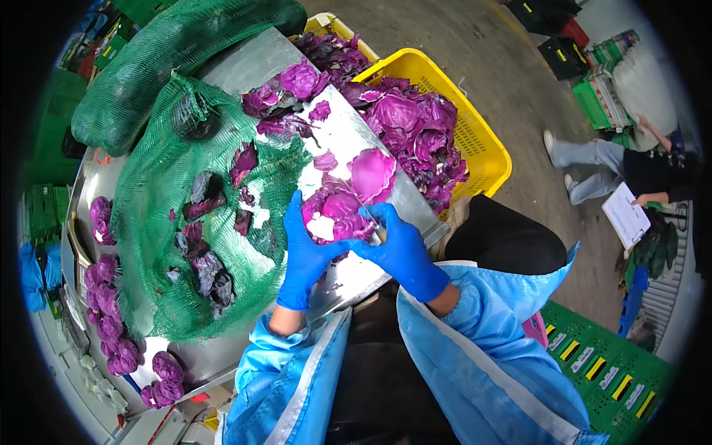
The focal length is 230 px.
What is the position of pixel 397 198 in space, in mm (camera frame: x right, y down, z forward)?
(69, -48, 466)

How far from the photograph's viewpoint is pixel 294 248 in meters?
0.347

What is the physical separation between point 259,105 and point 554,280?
25.41 inches

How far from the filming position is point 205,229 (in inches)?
15.39

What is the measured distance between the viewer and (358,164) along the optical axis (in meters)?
0.430

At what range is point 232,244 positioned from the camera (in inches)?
17.04

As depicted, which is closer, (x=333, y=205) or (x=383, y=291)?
(x=333, y=205)

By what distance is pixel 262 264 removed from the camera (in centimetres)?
43.7

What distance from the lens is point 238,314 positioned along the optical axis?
1.317ft

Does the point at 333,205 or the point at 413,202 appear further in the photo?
the point at 413,202

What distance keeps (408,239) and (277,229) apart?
0.747 feet

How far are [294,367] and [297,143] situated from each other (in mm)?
377

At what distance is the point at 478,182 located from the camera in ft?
2.720

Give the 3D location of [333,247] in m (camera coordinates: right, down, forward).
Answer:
(-0.045, 0.039, 0.341)

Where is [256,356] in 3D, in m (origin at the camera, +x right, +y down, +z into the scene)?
(-0.167, 0.210, 0.281)

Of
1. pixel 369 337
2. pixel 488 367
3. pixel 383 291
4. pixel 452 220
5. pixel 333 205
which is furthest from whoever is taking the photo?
pixel 452 220

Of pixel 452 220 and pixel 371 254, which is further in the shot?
pixel 452 220

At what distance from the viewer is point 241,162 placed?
42.6 centimetres

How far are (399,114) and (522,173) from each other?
4.100 ft

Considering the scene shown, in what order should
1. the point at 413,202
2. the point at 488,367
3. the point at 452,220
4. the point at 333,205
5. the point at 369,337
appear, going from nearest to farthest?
the point at 488,367 < the point at 369,337 < the point at 333,205 < the point at 413,202 < the point at 452,220

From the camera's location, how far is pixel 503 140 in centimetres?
127.8

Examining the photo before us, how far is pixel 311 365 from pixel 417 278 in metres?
0.186

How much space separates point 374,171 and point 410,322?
27.6 cm
